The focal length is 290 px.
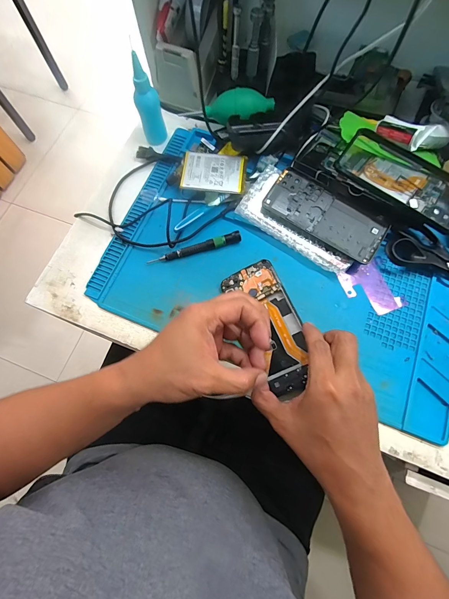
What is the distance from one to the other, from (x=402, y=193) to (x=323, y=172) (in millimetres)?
106

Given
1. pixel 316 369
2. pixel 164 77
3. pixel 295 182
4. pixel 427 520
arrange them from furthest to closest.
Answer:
pixel 427 520, pixel 164 77, pixel 295 182, pixel 316 369

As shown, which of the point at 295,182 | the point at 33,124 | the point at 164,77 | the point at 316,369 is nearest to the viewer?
the point at 316,369

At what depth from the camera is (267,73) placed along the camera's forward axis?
44.4cm

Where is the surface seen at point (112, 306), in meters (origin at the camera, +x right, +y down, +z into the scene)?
(-0.150, 0.009, 0.387)

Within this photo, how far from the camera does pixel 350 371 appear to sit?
0.27 meters

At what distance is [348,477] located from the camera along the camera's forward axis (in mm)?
256

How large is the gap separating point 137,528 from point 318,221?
1.326 ft

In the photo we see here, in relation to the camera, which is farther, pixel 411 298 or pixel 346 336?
pixel 411 298

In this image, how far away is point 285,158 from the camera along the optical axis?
0.45 meters

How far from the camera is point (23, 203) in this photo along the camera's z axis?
1.37 metres

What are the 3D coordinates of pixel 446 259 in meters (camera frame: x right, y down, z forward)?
(0.293, -0.052, 0.384)

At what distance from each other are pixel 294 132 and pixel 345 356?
1.152 feet

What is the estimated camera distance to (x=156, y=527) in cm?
28.3

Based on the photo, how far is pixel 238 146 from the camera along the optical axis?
1.404ft

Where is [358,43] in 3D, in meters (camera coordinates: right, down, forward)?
(0.214, -0.408, 0.465)

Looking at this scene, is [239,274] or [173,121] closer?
[239,274]

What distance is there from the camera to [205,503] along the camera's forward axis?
1.008 feet

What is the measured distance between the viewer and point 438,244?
0.39 metres

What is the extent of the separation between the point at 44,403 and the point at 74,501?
10.6 centimetres

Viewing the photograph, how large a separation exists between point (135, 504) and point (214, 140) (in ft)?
1.61

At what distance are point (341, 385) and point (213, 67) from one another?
50.2 centimetres

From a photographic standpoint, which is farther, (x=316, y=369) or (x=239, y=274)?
(x=239, y=274)
